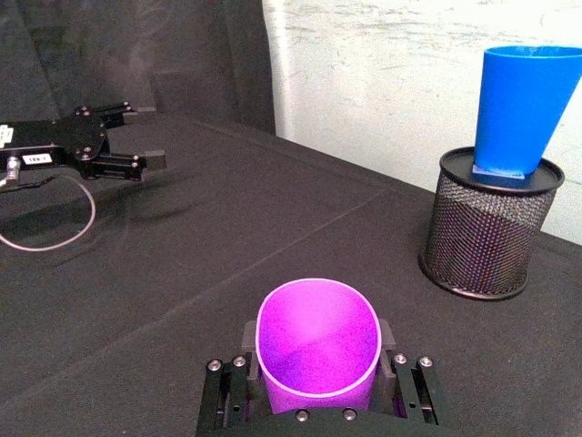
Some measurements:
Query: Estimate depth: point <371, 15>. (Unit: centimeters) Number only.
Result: 71.7
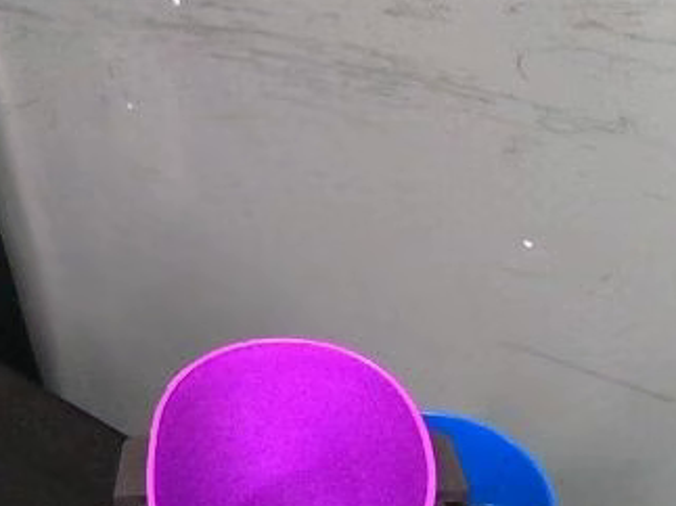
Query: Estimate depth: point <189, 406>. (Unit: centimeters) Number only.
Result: 16.1
